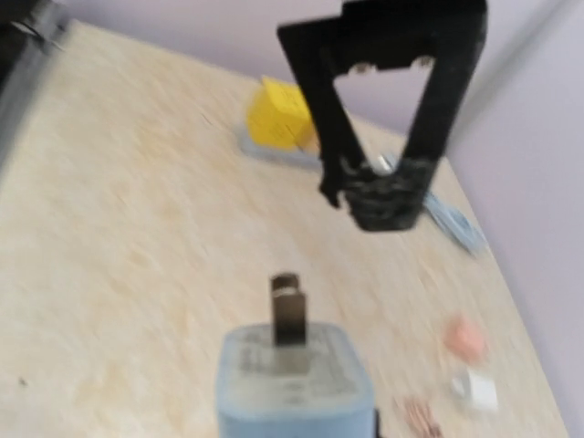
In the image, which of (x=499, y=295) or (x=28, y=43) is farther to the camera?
(x=499, y=295)

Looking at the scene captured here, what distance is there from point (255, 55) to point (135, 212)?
40.8 cm

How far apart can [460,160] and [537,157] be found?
0.596 feet

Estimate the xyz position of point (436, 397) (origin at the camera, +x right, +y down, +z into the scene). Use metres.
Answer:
(0.162, 0.194, 0.475)

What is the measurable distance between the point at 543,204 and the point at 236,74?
1.736 feet

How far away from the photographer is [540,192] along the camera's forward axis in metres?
0.696

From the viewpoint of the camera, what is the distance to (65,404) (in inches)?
11.91

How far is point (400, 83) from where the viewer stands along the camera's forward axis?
2.703ft

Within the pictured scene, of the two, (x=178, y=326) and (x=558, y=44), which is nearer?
(x=178, y=326)

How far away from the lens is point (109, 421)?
0.311 metres

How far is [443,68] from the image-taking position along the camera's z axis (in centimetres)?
12.3

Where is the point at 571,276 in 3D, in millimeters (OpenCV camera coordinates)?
(416, 84, 616)

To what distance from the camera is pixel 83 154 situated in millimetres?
459

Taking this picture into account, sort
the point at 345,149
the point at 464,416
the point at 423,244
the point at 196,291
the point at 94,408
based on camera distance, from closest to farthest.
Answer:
the point at 345,149 → the point at 94,408 → the point at 196,291 → the point at 464,416 → the point at 423,244

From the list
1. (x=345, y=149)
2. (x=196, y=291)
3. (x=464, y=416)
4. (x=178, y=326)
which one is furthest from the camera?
(x=464, y=416)

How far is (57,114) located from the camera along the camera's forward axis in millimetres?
477

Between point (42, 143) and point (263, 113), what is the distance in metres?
0.251

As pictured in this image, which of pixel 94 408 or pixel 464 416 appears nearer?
pixel 94 408

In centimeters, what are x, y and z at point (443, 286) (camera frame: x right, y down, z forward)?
(21.0, 9.1, 60.6)

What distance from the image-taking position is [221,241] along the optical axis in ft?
1.559

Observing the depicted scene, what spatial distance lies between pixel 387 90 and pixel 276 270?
1.618 feet

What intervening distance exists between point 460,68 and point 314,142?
47.0 cm

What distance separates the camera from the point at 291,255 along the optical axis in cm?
50.9
